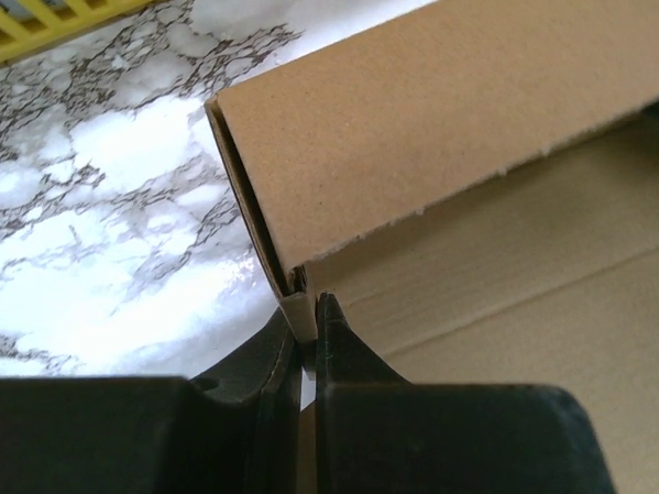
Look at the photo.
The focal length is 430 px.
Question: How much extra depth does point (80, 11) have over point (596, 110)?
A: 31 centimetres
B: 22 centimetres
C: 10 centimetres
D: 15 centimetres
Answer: C

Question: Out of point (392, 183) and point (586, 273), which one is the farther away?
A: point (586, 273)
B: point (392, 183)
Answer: A

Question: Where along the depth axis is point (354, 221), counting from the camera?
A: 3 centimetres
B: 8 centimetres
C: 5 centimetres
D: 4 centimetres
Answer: B

